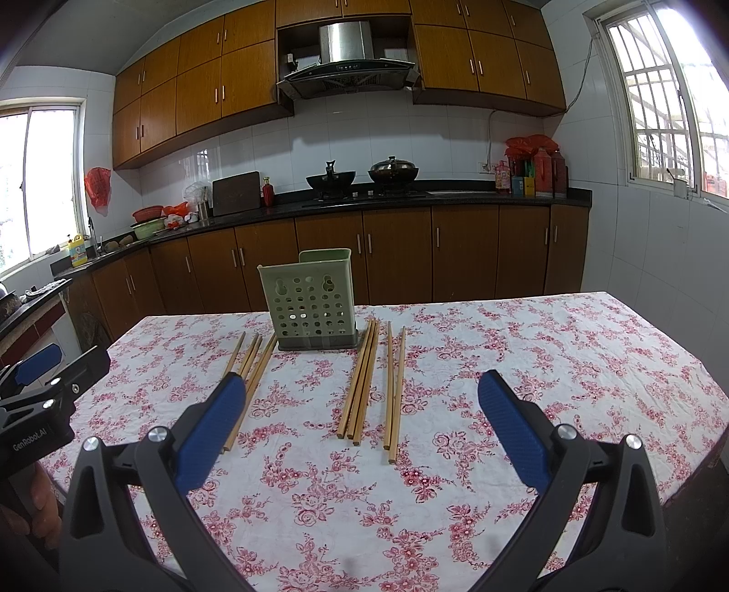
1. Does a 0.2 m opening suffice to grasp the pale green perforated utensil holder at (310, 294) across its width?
Yes
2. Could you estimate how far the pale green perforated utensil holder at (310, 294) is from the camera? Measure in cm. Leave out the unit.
39.3
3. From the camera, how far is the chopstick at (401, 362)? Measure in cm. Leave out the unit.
37.8
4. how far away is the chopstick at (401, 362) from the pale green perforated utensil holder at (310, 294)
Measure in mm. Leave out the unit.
159
